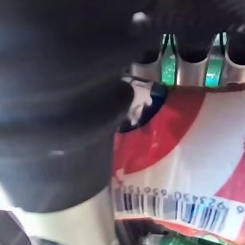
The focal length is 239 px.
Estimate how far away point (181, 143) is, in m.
0.088
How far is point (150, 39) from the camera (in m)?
0.074
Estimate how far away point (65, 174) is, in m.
0.061
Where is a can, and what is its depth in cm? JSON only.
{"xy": [216, 158], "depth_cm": 8.4}
